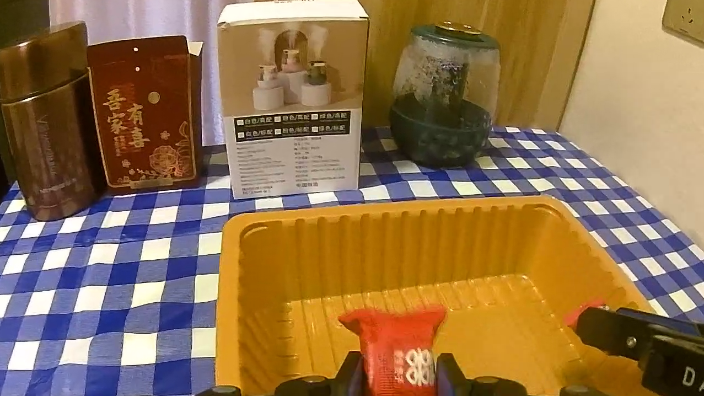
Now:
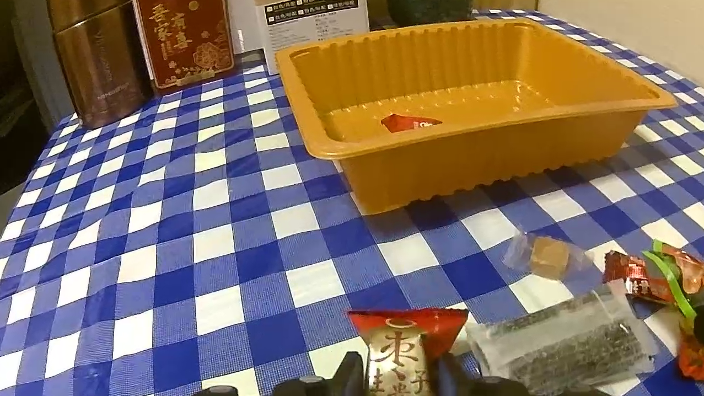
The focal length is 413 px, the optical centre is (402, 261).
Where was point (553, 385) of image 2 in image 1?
out of view
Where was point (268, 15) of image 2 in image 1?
[238, 129]
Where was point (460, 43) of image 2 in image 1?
[463, 229]
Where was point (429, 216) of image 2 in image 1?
out of view
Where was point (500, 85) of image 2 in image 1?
[501, 280]
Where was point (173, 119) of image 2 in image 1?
[114, 248]
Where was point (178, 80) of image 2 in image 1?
[132, 182]
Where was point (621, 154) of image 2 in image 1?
out of view
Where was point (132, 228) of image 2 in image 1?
out of view
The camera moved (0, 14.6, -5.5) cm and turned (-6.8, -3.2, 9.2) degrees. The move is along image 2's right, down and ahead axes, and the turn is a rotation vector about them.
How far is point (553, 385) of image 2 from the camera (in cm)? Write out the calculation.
Same point in image 1: out of view, so can't triangulate
Depth: about 15.9 cm
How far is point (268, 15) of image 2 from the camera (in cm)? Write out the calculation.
Same point in image 1: (238, 129)
Lens distortion: too large to triangulate
Depth: about 40.1 cm
